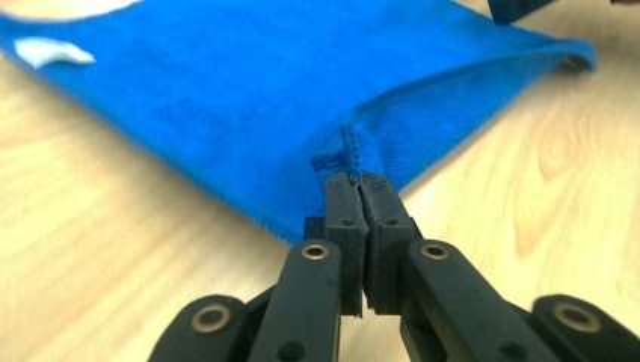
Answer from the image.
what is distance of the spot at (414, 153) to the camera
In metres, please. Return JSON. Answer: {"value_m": 0.18}
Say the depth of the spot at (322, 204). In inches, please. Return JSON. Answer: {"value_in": 6}
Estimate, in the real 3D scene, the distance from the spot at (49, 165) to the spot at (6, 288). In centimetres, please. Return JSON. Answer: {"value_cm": 6}
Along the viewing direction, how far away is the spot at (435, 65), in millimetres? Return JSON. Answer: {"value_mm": 232}
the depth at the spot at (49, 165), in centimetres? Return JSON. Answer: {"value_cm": 16}
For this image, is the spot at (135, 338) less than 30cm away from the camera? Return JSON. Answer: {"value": true}
